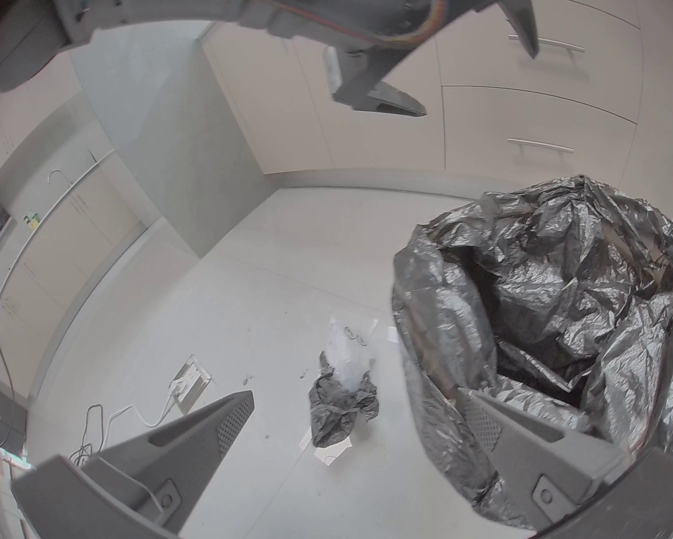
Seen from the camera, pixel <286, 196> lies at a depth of 37.9 inches.
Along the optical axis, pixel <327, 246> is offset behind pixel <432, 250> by 19.1 inches.
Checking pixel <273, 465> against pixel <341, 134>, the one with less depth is pixel <273, 465>.
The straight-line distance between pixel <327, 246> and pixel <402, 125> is 15.4 inches.
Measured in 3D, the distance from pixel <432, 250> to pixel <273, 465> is 16.1 inches.
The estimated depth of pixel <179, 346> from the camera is 20.9 inches.
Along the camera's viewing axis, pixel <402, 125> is 19.5 inches out.
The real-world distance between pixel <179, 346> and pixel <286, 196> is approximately 29.0 inches.
